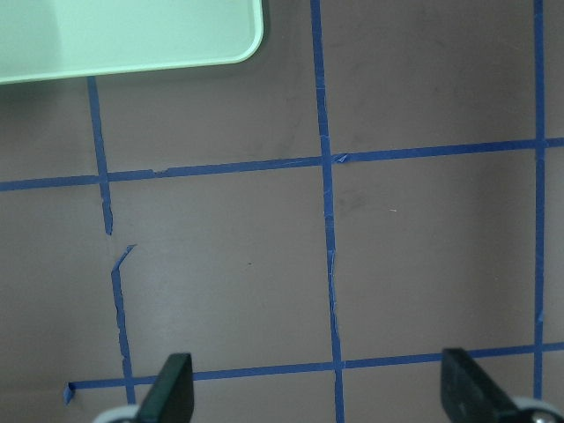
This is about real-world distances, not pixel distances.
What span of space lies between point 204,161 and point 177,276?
132 millimetres

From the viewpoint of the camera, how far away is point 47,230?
0.451 m

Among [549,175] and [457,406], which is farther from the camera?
[549,175]

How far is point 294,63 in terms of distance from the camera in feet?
1.421

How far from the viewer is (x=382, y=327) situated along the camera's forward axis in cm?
47.3

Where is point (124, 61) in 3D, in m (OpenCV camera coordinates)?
(-0.166, -0.159, 0.427)

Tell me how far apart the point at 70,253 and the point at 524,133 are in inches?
20.38

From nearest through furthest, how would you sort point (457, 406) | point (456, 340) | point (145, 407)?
point (145, 407)
point (457, 406)
point (456, 340)

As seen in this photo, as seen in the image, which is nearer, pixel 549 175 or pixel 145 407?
pixel 145 407

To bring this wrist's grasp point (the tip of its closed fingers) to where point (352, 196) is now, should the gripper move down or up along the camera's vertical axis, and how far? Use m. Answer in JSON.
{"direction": "up", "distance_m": 0.076}

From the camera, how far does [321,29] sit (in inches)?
16.88

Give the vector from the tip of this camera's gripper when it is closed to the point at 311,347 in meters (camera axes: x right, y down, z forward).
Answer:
(0.021, 0.099, 0.314)

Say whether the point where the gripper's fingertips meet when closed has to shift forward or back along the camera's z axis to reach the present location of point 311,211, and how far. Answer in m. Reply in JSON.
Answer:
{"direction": "forward", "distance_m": 0.294}

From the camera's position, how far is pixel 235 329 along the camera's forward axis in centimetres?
47.0

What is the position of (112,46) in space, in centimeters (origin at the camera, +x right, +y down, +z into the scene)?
(-17.8, -17.3, 42.5)

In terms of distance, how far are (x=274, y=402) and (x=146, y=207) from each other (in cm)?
27.1

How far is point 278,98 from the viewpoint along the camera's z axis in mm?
437

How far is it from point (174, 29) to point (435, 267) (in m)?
0.384

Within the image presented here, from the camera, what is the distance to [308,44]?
16.95 inches

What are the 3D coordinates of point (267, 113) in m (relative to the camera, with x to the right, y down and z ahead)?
(-0.017, -0.107, 0.439)

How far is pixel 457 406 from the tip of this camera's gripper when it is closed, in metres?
0.053

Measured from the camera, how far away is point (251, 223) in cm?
45.5

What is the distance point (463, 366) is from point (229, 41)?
0.390 m

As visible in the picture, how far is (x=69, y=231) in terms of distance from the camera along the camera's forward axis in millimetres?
452

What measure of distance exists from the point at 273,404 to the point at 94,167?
0.338m

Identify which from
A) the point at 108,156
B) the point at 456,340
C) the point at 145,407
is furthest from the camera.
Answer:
the point at 456,340

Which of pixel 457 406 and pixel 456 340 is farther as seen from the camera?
pixel 456 340
